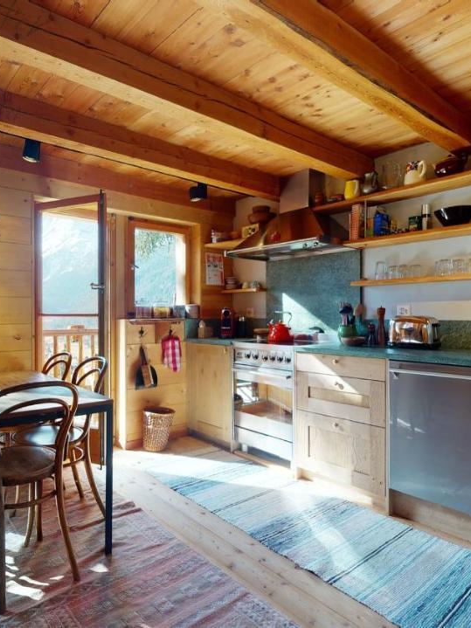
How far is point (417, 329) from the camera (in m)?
2.814
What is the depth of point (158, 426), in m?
3.748
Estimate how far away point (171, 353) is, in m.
4.023
